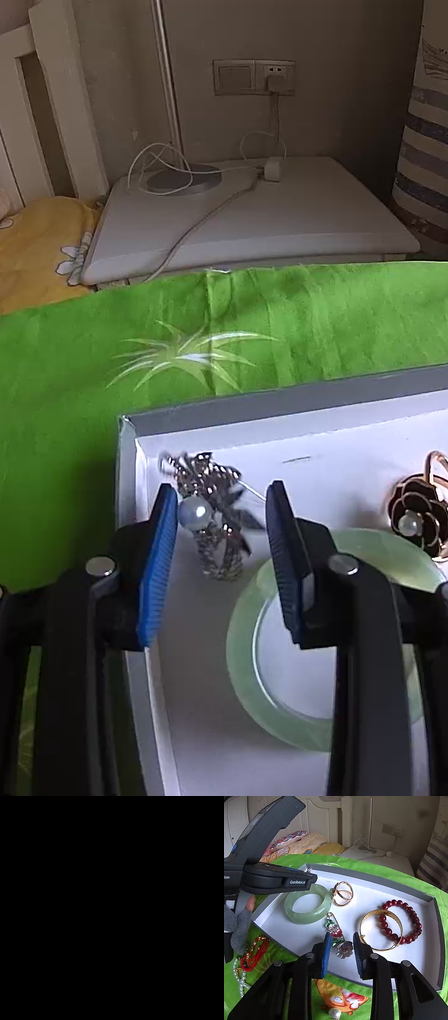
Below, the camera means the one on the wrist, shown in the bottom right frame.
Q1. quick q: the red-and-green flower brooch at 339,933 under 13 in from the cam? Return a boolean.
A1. true

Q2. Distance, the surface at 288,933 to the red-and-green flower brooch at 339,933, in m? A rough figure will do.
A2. roughly 0.08 m

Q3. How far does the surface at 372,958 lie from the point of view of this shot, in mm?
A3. roughly 69 mm

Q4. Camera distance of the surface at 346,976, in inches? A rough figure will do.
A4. roughly 4 in

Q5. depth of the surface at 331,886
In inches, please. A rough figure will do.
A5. roughly 8 in

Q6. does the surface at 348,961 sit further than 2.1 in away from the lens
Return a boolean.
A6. true

